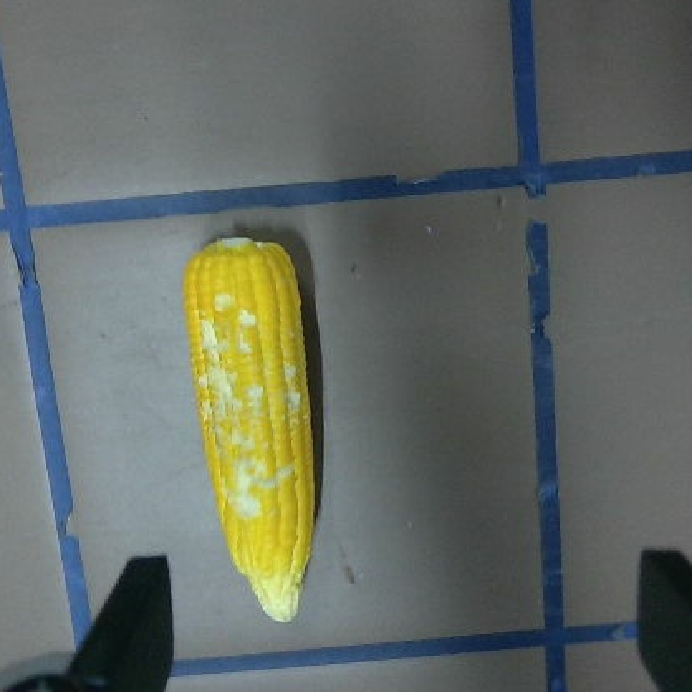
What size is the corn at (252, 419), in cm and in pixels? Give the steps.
True size ≈ 17.0 cm
Edges: (237, 240), (269, 614)
Size in pixels = √((269 − 237)² + (614 − 240)²) = 375 px
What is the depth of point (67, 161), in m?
0.331
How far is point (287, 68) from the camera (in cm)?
32.5
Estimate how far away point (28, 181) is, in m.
0.332
